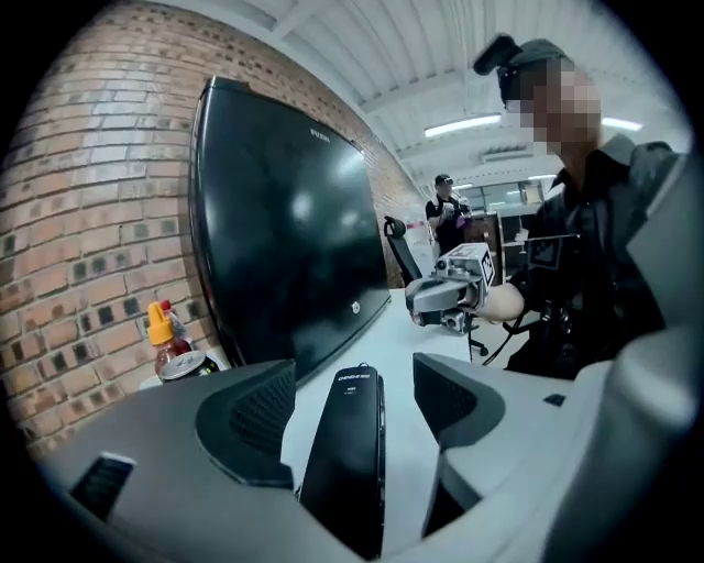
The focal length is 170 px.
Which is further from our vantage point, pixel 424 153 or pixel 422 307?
pixel 424 153

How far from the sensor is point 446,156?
9.712ft

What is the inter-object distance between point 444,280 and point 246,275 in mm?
287

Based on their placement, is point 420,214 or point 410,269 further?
point 420,214

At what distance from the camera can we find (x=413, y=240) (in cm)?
163.1

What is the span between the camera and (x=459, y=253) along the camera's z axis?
0.915 ft

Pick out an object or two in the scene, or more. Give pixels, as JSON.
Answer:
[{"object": "handset", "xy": [349, 451]}]

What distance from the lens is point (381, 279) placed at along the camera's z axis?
0.427 m

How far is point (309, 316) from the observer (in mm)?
235

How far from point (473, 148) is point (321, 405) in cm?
476.8

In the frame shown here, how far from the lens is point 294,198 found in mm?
221

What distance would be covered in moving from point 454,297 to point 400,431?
7.30 inches

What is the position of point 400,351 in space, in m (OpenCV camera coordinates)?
(0.081, 0.123, 0.268)

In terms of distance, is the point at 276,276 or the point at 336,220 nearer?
the point at 276,276

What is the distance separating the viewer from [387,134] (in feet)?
7.559

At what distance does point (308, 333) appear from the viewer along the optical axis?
0.230 m

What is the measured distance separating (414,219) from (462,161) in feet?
11.200

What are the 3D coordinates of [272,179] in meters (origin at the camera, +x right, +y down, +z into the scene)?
(-0.110, -0.137, 0.192)
